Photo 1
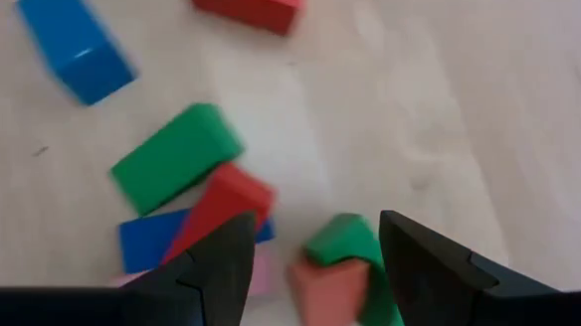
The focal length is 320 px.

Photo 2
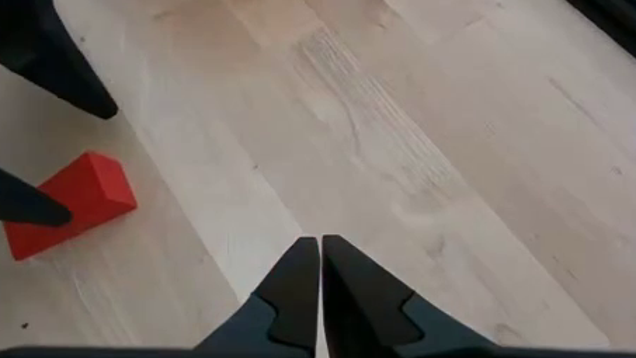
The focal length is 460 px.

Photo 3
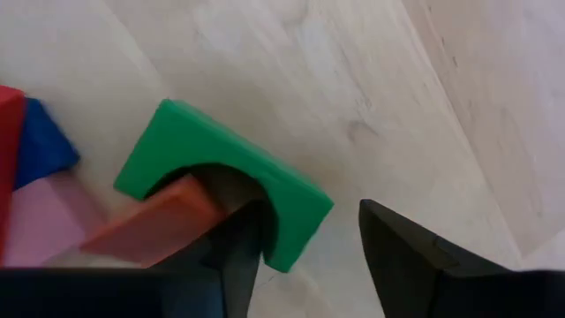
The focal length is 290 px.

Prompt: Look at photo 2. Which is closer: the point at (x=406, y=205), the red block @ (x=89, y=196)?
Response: the red block @ (x=89, y=196)

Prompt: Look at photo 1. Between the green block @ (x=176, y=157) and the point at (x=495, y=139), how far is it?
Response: 19.3 centimetres

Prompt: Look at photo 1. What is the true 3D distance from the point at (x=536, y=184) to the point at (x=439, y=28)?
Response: 11.8 centimetres

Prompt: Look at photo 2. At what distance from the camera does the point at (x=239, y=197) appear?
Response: 24.2 centimetres

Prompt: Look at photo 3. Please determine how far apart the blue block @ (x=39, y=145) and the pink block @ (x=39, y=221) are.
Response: 2.5 centimetres

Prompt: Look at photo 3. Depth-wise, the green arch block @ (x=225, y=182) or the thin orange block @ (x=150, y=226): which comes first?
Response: the thin orange block

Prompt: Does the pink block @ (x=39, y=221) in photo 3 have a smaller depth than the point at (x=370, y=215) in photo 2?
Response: yes

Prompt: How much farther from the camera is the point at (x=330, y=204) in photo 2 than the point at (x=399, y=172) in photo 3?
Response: 12.0 centimetres

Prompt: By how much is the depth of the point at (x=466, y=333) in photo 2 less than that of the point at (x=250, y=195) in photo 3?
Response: 5.0 centimetres

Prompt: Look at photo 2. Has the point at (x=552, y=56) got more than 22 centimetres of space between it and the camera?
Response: yes

